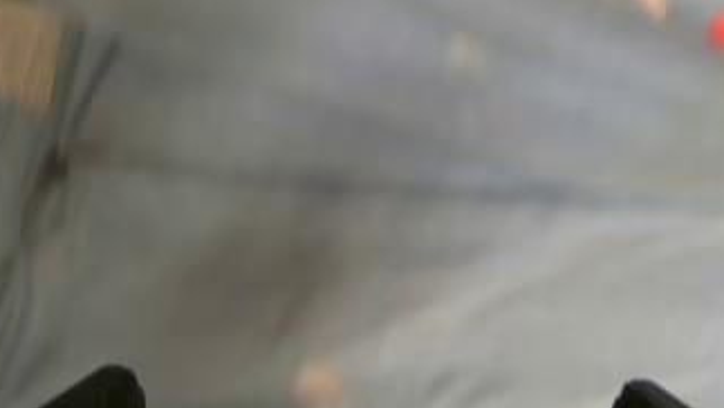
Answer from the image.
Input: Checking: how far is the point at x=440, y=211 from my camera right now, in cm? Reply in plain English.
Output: The camera is separated from the point at x=440, y=211 by 20.6 cm.
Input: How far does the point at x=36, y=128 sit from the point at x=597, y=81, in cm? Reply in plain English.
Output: The straight-line distance between the point at x=597, y=81 and the point at x=36, y=128 is 14.9 cm.
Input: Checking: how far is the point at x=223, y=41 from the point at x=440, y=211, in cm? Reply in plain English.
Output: The distance from the point at x=223, y=41 to the point at x=440, y=211 is 7.5 cm.
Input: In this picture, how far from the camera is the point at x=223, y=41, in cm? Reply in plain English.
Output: The point at x=223, y=41 sits 18.5 cm from the camera.
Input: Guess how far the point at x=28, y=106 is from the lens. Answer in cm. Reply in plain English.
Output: The point at x=28, y=106 lies at roughly 18.8 cm from the camera.
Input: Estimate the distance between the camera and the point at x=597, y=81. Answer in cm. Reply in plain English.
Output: The camera sees the point at x=597, y=81 at a depth of 19.5 cm.
